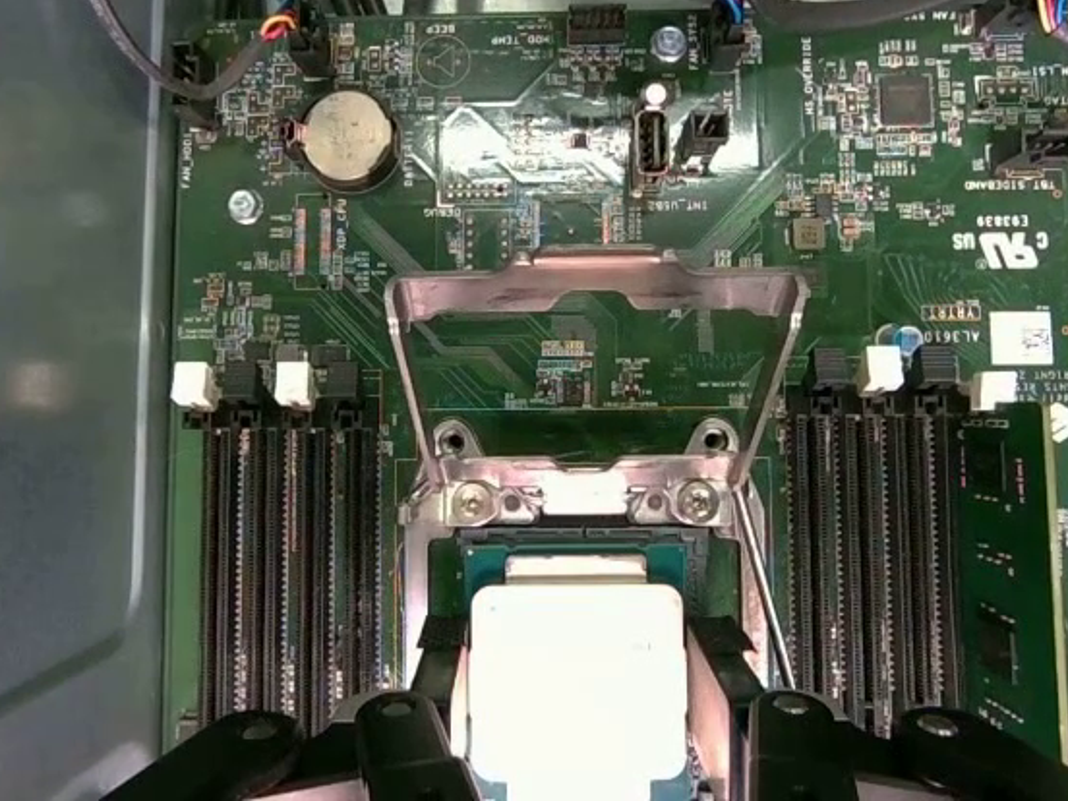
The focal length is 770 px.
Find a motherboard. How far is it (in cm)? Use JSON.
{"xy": [947, 180], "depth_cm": 16.6}
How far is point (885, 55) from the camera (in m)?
0.17
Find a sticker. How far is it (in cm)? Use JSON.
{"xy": [1020, 335], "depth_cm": 16.3}
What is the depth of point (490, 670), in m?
0.14
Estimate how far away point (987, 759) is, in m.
0.09
